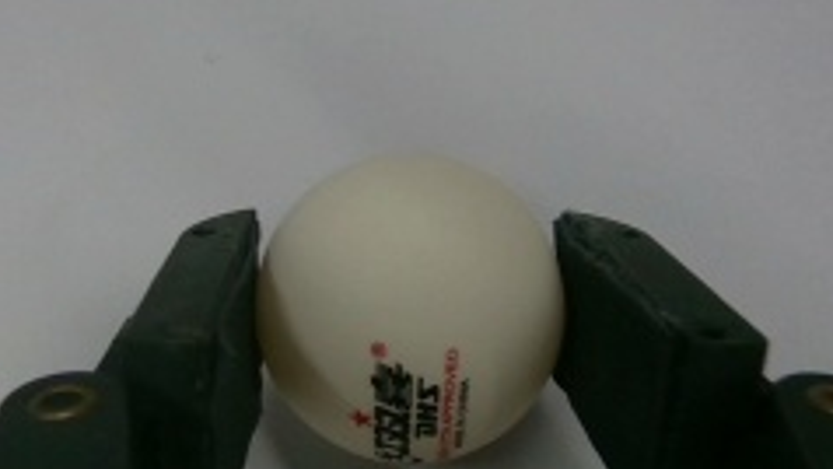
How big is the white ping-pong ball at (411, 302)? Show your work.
Physical span ≈ 3.3 cm
Edges: (411, 159), (411, 460)
Apparent span = 460 - 159 = 301 px
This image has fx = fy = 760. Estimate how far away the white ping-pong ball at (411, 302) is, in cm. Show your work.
Depth = focal length × physical span / apparent span = 760 × 3.3 / 301 = 8.3 cm
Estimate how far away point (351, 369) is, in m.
0.079
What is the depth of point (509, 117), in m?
0.134
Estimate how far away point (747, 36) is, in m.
0.143
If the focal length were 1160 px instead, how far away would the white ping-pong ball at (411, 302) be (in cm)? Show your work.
Depth = focal length × physical span / apparent span = 1160 × 3.3 / 301 = 12.7 cm
